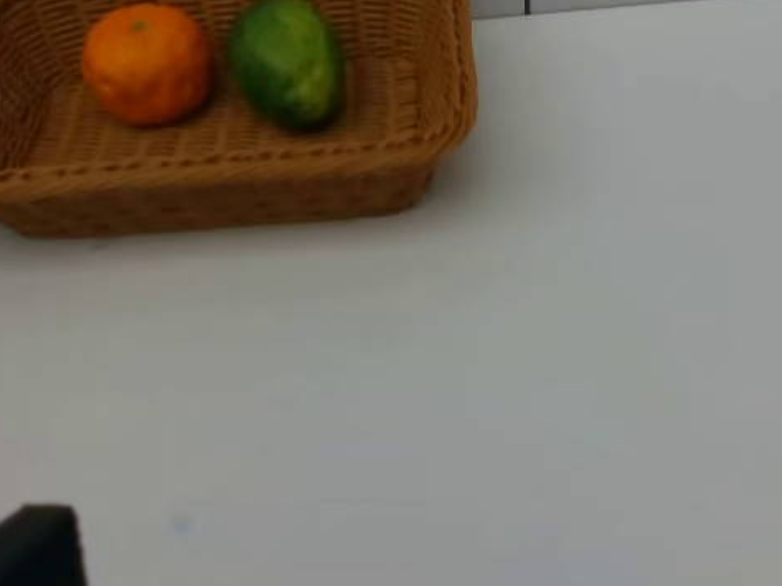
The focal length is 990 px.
the green fruit depth estimate (cm): 55.5
width across the orange (cm): 7.2
camera-to-tan basket distance (cm): 58.7
